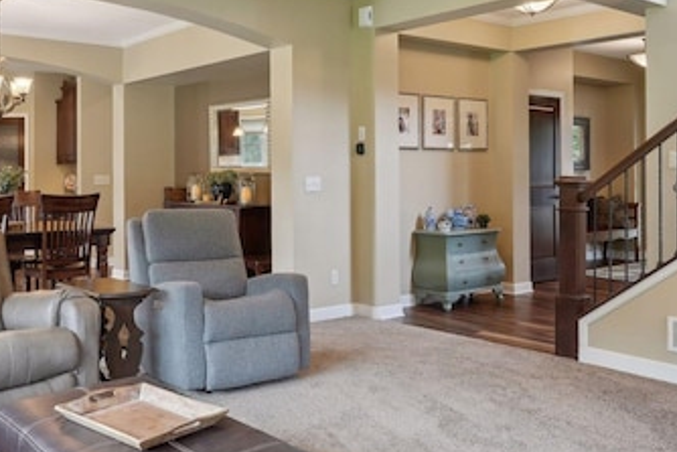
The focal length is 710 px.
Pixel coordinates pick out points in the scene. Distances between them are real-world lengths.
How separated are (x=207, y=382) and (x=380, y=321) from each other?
2.30 metres

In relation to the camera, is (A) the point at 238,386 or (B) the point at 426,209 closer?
(A) the point at 238,386

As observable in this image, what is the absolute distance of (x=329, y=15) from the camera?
19.4 feet

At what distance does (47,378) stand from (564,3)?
5.47 meters

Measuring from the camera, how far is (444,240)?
256 inches

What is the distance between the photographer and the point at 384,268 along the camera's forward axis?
6167 mm

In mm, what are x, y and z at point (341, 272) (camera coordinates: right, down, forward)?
(11, 382, 6103)

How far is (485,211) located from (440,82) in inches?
56.6

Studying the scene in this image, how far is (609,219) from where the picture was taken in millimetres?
9057

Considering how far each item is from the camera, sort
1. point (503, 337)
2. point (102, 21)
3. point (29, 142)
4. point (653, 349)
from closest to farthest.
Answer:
point (653, 349), point (503, 337), point (102, 21), point (29, 142)

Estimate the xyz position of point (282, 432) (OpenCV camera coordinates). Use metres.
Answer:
(-0.27, 0.96, 3.42)

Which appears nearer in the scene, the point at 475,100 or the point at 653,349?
the point at 653,349

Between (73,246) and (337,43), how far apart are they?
2.73 meters

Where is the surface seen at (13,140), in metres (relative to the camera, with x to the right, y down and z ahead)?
(-4.99, -1.30, 10.44)

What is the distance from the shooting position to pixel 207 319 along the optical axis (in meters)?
3.93

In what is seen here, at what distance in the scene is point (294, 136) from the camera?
5.70 metres

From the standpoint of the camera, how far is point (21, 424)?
2261 mm

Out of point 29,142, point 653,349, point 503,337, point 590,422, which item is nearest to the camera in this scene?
point 590,422

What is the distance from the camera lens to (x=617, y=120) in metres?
10.1

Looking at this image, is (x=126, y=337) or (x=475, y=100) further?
(x=475, y=100)

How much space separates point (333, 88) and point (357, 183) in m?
0.84

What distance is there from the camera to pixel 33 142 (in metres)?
10.1

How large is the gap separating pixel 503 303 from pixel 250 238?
257cm
